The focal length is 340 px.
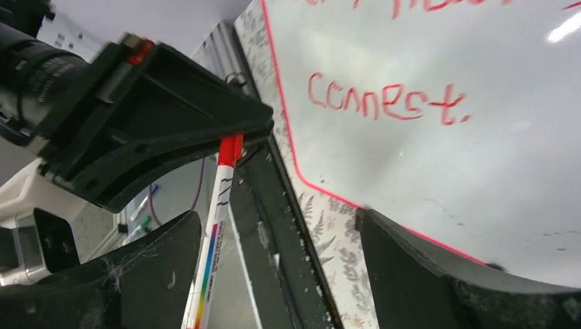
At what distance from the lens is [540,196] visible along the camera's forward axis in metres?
0.25

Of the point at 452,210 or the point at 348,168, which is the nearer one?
the point at 452,210

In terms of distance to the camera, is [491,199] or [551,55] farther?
[491,199]

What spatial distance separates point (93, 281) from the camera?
0.224 feet

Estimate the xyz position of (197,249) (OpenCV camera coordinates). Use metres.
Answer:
(-0.040, 0.037, 0.144)

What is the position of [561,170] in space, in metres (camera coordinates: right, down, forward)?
(0.185, 0.004, 0.232)

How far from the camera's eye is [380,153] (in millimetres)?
353

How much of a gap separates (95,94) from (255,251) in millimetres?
405

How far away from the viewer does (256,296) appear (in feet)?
1.72

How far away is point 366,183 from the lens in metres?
0.39

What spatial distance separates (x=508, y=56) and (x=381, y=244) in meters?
0.18

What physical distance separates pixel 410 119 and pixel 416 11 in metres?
0.09

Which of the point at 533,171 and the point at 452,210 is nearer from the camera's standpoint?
the point at 533,171

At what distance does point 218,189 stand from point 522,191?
0.746 feet

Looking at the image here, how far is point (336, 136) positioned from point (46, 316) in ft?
1.17

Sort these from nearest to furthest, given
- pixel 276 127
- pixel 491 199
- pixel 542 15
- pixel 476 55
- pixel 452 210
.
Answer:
pixel 542 15 < pixel 476 55 < pixel 491 199 < pixel 452 210 < pixel 276 127

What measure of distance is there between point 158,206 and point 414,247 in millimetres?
784

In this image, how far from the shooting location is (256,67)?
683mm

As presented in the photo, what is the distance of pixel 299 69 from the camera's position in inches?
15.17

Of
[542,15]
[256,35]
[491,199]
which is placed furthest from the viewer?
[256,35]

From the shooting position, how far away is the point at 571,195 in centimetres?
23.4

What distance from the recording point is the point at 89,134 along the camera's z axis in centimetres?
18.2

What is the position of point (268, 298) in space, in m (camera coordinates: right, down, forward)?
(-0.034, 0.205, 0.506)
